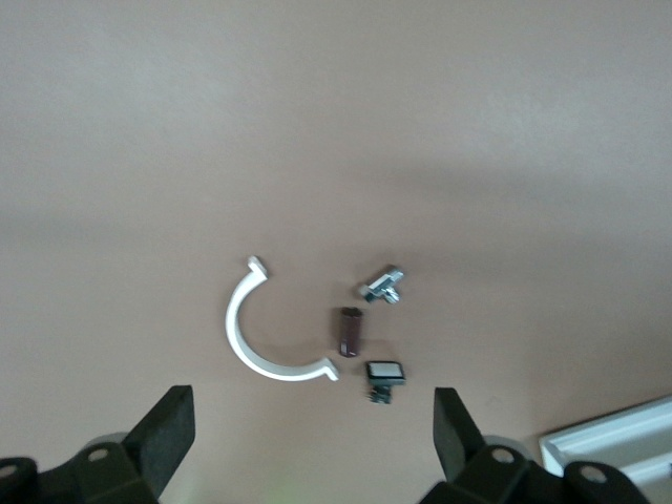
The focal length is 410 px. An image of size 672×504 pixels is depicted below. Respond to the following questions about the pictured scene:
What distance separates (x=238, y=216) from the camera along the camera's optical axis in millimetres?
495

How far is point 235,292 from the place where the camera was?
1.673 ft

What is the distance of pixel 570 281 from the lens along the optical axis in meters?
0.56

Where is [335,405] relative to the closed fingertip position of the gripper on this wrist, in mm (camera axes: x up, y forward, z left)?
(-154, 425, -5)

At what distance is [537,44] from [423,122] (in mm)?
154

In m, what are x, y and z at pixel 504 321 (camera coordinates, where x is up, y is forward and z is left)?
(-0.092, 0.571, -0.233)

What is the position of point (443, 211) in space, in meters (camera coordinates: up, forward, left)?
(0.057, 0.515, -0.132)

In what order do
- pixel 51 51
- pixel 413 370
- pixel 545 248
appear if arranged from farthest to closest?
pixel 413 370, pixel 545 248, pixel 51 51

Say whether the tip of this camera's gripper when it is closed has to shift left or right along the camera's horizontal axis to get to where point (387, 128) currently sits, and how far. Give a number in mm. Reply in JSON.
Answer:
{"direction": "right", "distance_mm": 68}

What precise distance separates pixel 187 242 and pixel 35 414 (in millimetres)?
332

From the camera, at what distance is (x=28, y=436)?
1.841 ft

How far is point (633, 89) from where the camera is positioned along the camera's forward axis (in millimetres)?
489

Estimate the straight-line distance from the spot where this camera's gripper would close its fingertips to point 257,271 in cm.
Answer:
35.2

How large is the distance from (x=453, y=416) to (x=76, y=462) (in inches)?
4.15

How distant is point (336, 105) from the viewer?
0.47m

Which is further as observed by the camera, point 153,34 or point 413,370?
point 413,370

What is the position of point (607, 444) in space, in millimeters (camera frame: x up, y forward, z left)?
(-291, 623, -414)

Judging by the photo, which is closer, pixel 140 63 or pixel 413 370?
pixel 140 63

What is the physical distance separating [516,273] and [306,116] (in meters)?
0.34

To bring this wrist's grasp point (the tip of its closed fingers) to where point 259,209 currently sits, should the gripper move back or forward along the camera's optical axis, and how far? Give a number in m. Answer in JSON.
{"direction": "forward", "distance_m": 0.330}

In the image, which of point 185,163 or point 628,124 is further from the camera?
point 628,124

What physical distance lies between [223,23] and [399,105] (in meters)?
0.21

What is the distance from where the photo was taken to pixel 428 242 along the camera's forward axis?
20.71 inches

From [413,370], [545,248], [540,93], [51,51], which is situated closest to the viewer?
[51,51]

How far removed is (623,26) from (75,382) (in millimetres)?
813

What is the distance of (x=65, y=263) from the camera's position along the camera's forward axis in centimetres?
49.4

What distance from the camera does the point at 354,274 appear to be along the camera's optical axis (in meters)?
0.53
